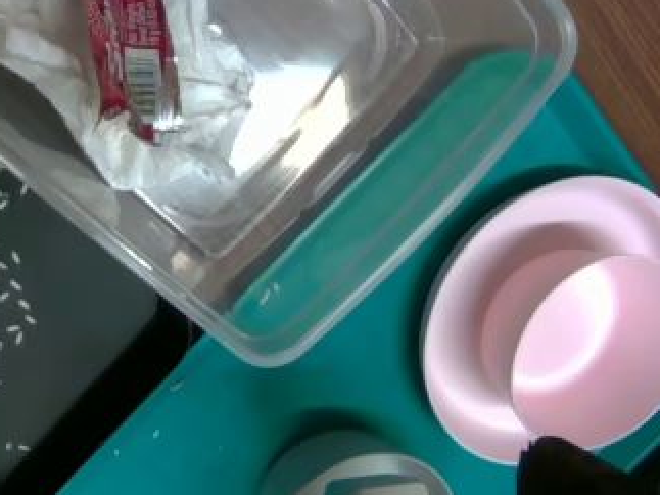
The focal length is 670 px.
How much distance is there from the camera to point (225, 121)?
31.2 cm

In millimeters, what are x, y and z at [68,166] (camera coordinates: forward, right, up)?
(279, -116, 36)

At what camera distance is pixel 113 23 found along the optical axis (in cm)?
25.3

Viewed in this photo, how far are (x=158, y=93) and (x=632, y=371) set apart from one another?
345 mm

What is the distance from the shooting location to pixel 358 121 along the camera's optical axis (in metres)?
0.36

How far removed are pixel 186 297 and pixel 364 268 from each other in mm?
77

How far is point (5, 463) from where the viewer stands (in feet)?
1.12

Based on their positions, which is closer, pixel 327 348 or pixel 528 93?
pixel 528 93

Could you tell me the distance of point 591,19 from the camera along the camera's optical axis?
1.310 ft

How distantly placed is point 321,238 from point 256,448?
139 mm

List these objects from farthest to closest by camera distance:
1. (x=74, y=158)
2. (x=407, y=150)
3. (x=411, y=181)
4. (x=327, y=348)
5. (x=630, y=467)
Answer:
(x=630, y=467) → (x=327, y=348) → (x=407, y=150) → (x=411, y=181) → (x=74, y=158)

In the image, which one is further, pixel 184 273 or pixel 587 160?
pixel 587 160

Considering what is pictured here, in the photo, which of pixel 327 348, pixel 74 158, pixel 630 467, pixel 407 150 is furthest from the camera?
pixel 630 467

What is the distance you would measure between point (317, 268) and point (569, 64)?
0.478 ft

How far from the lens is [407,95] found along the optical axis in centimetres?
36.2

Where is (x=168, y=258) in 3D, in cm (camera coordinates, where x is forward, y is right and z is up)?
(33.6, -8.4, -0.6)

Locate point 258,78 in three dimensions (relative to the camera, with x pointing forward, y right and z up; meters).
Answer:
(0.330, -0.036, 0.085)

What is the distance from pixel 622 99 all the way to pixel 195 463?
330 mm

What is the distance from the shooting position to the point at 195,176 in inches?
12.57

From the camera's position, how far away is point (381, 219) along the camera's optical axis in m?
0.32

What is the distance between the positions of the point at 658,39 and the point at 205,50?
0.909 feet

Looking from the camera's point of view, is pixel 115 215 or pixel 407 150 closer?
pixel 115 215

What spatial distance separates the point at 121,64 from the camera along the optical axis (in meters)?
0.26
